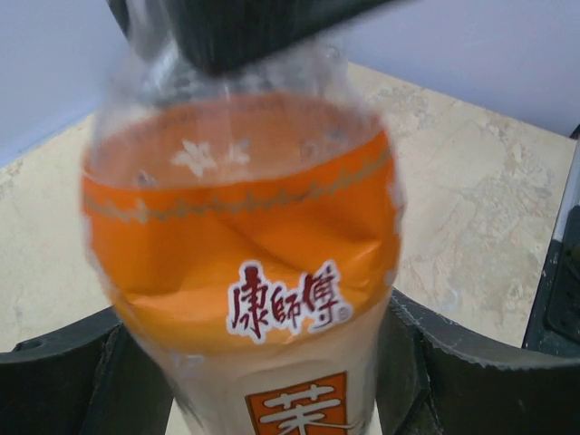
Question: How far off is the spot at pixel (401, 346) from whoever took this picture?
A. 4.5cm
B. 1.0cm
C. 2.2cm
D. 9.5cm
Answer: D. 9.5cm

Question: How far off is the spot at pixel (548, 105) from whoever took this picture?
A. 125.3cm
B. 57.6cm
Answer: B. 57.6cm

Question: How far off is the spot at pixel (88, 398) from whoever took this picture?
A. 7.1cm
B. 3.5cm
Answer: A. 7.1cm

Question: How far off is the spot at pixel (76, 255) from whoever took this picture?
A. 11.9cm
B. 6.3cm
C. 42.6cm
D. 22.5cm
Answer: C. 42.6cm

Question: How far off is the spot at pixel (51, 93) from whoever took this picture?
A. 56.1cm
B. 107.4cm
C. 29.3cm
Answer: A. 56.1cm

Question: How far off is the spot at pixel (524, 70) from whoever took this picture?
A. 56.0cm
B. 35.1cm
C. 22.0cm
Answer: A. 56.0cm

